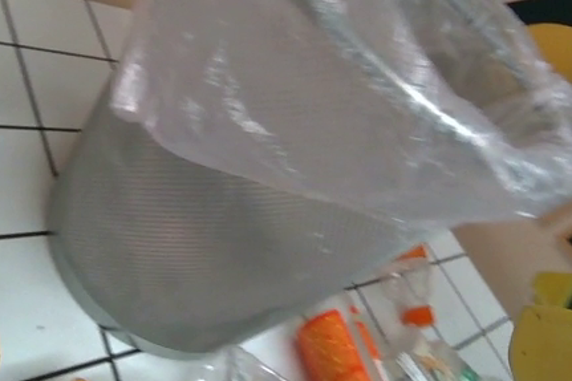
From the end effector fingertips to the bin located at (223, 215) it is 0.183 m.
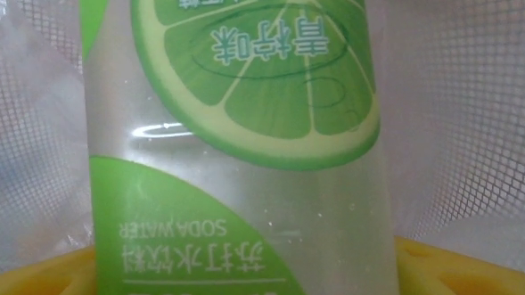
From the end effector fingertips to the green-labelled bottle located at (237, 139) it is 0.046 m.
